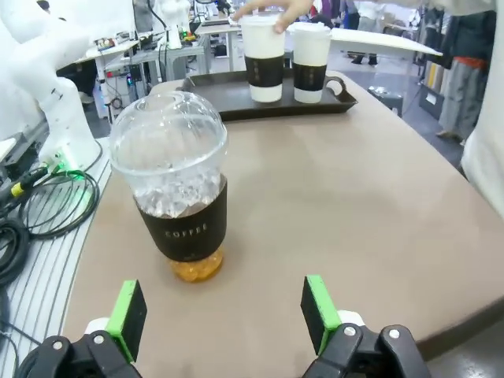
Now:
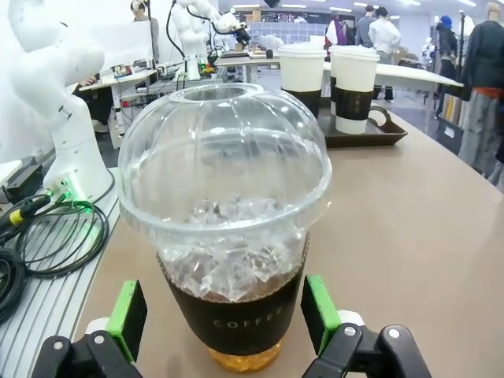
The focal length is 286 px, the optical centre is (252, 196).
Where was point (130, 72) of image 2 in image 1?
[113, 44]
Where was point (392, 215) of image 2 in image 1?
[327, 172]
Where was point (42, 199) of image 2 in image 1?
[40, 171]
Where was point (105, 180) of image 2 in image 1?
[94, 150]
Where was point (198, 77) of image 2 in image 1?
[179, 46]
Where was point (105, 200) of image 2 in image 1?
[94, 168]
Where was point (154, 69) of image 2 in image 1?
[137, 40]
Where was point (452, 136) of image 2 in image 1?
[434, 103]
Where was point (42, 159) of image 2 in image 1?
[29, 134]
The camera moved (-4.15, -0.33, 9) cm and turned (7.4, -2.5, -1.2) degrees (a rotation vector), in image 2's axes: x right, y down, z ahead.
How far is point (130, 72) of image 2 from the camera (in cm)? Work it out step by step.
Match in image 1: (113, 44)
Lens distortion: too large to triangulate
Depth: about 198.6 cm
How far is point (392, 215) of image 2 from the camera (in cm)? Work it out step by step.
Match in image 1: (327, 172)
Lens distortion: too large to triangulate
Depth: about 32.3 cm
